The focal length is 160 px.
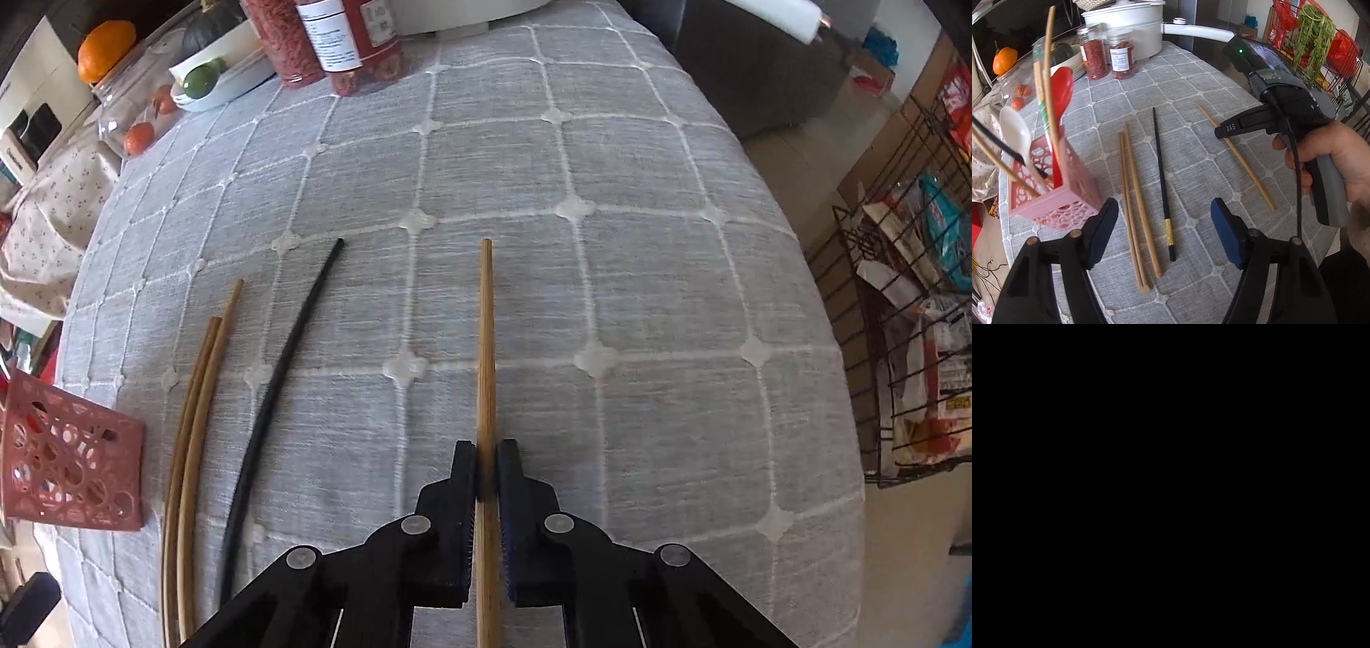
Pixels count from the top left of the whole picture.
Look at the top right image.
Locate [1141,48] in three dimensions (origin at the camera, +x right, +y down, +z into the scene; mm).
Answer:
(-72, -292, 338)

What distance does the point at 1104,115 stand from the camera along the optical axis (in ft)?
0.891

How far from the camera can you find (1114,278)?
0.471 feet

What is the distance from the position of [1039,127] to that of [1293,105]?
0.405 metres

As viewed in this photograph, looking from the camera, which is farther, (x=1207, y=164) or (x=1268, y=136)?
(x=1268, y=136)

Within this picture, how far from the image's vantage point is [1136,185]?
7.97 inches

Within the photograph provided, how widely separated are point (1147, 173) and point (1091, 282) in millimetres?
165

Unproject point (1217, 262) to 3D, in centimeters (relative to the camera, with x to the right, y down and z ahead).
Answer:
(5.5, 11.7, 15.8)

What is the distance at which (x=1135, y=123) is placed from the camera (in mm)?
265

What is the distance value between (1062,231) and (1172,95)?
1.003ft

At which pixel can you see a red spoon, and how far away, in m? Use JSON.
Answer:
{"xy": [1061, 91], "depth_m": 0.109}

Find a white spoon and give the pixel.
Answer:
[1014, 130]

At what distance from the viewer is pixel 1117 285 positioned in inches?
5.48

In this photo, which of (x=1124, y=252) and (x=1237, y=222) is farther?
(x=1124, y=252)

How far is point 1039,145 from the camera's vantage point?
0.126 m

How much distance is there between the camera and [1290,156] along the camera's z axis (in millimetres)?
130

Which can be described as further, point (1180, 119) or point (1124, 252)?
point (1180, 119)

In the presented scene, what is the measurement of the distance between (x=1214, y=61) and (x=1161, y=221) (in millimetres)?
881

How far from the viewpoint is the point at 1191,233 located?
7.00 inches
